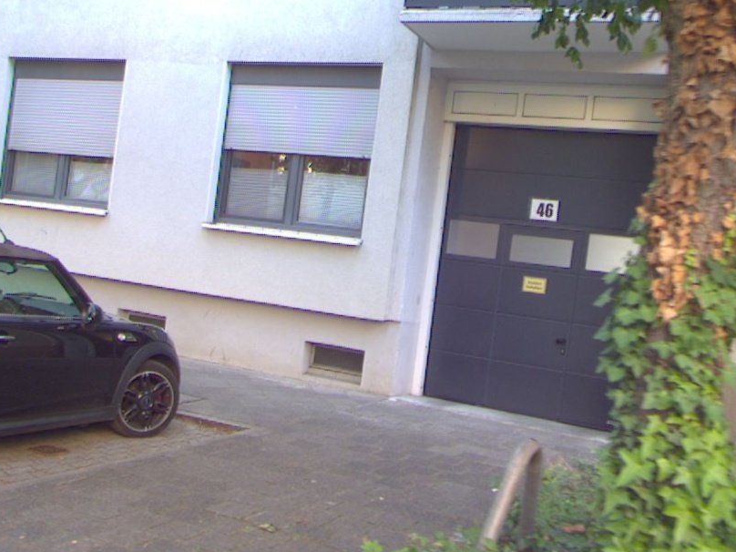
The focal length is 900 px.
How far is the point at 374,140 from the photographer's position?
9.92 metres

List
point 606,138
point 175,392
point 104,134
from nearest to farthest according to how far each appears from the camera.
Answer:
point 175,392
point 606,138
point 104,134

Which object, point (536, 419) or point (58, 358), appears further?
point (536, 419)

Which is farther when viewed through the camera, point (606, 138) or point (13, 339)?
point (606, 138)

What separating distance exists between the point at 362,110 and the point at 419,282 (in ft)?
6.43

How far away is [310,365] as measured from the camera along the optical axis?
1045 cm

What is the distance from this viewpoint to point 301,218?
1056 centimetres

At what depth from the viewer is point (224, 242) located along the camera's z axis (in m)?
10.8

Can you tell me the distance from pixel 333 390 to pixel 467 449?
2.55 meters

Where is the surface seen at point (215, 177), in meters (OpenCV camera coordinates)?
(-1.83, -1.14, 10.99)

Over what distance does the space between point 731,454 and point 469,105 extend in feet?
25.1

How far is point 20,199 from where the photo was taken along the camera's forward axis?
12618mm

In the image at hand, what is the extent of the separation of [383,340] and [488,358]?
1.18m

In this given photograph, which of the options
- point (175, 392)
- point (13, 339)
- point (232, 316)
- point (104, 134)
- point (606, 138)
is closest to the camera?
point (13, 339)

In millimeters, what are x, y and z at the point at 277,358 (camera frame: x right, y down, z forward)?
(-1045, 932, 10532)

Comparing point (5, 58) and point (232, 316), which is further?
point (5, 58)

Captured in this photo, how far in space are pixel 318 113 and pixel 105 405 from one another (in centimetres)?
475

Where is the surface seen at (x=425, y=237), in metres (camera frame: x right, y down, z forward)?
(0.66, -0.42, 10.09)

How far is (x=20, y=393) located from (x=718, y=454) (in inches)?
181

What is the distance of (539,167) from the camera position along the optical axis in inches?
385

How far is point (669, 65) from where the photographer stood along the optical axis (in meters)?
2.98

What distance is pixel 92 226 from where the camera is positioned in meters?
11.8

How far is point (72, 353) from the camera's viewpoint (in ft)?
21.1
